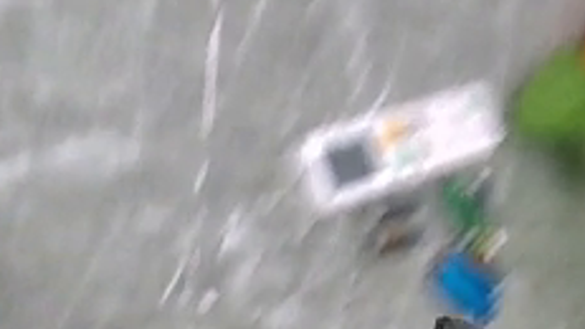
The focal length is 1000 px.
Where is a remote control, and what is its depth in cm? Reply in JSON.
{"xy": [368, 160], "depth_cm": 47.5}
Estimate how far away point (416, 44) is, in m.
0.552
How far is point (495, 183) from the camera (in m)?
0.562
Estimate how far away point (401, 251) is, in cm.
50.0
